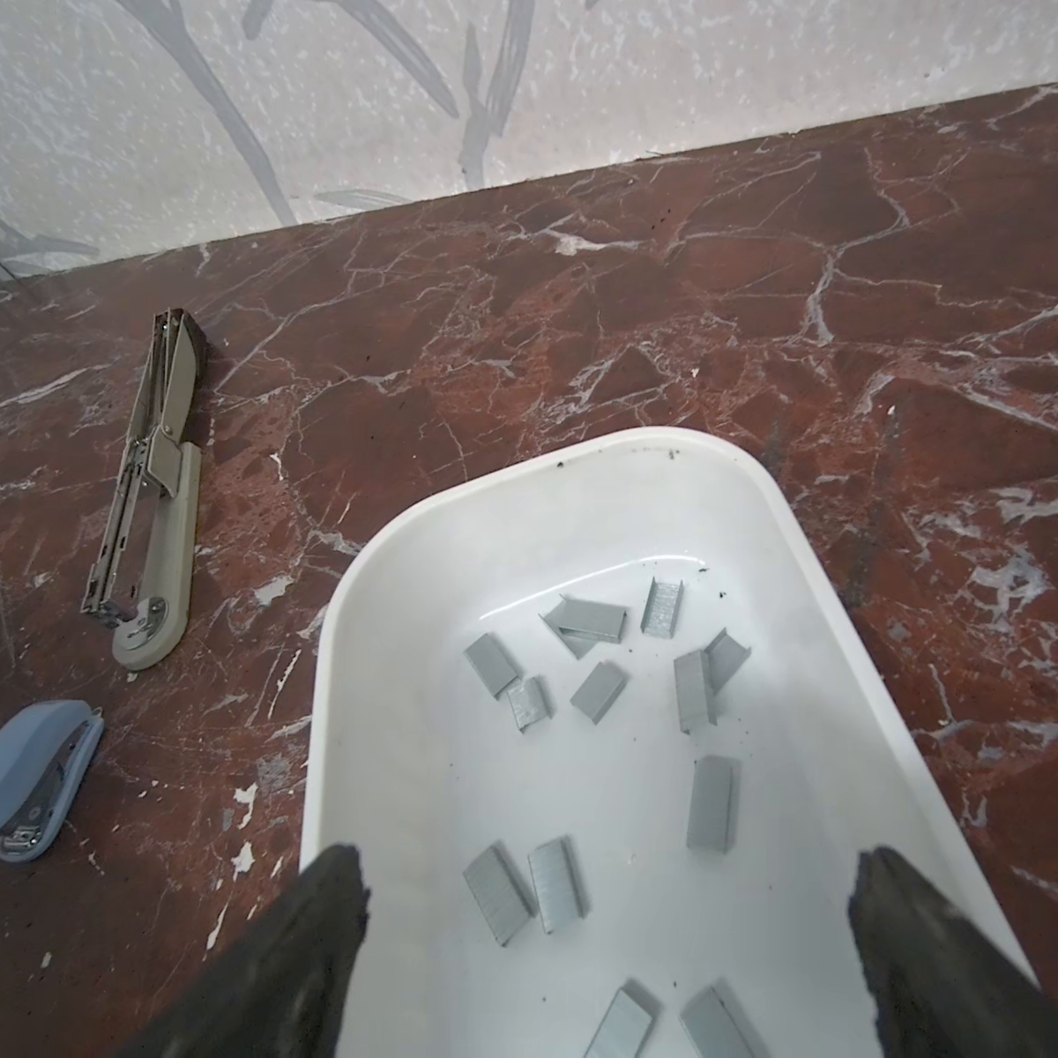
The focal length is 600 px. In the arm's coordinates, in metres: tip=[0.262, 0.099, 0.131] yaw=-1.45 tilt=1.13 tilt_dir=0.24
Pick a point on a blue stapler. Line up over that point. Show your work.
Blue stapler: at (8, 795)
Where the gripper would land: (688, 944)
Offset right in the picture ≈ -0.273 m
Offset up in the picture ≈ 0.053 m
Picture right, in the arm's axes = (cos(yaw), sin(yaw)) = (cos(-1.45), sin(-1.45)) = (0.121, -0.993)
Picture up, in the arm's axes = (-sin(yaw), cos(yaw)) = (0.993, 0.121)
Move = offset right · picture right + offset up · picture up = -0.273 · (0.121, -0.993) + 0.053 · (0.993, 0.121) = (0.020, 0.278) m
Goal = tip + move = (0.262, 0.099) + (0.020, 0.278) = (0.282, 0.377) m
Length of the move = √(0.020² + 0.278²) = 0.279 m
Lined up already (within 0.02 m)? 0.279 ≥ 0.02, so no
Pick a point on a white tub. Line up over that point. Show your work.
White tub: at (643, 504)
Where the gripper would land: (688, 944)
Offset right in the picture ≈ -0.001 m
Offset up in the picture ≈ 0.139 m
Picture right, in the arm's axes = (cos(yaw), sin(yaw)) = (cos(-1.45), sin(-1.45)) = (0.121, -0.993)
Picture up, in the arm's axes = (-sin(yaw), cos(yaw)) = (0.993, 0.121)
Move = offset right · picture right + offset up · picture up = -0.001 · (0.121, -0.993) + 0.139 · (0.993, 0.121) = (0.138, 0.018) m
Goal = tip + move = (0.262, 0.099) + (0.138, 0.018) = (0.400, 0.117) m
Length of the move = √(0.138² + 0.018²) = 0.139 m
Lined up already (within 0.02 m)? 0.139 ≥ 0.02, so no
